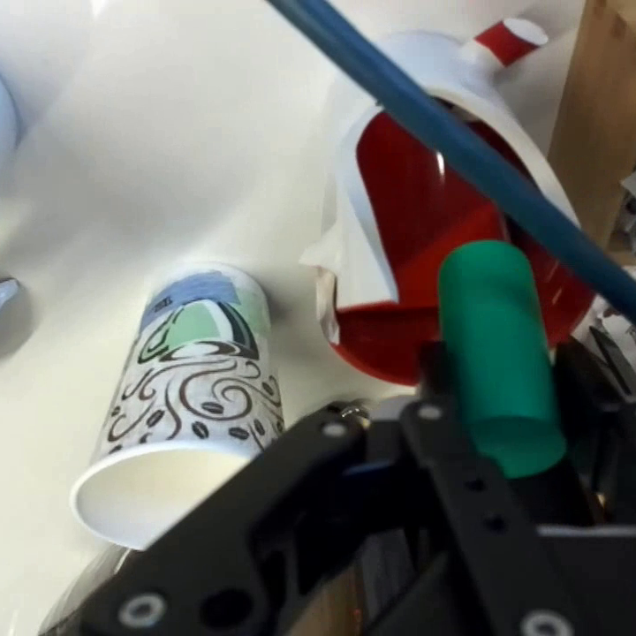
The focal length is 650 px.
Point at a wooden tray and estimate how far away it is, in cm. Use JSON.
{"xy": [601, 106], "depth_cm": 24.0}
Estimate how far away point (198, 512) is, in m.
0.098
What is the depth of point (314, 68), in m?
0.254
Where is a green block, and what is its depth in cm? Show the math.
Location: (497, 327)
Edge pixels: (475, 241), (520, 477)
Apparent size = sqrt((520 - 475)**2 + (477 - 241)**2) = 240 px
Real size ~ 6.6 cm
Depth = focal length * real size / apparent size = 650 * 6.6 / 240 = 17.9 cm
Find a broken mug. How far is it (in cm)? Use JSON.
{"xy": [403, 198], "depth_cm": 21.5}
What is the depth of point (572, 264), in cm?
15.3
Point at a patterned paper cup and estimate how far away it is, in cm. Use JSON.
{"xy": [197, 388], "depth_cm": 25.6}
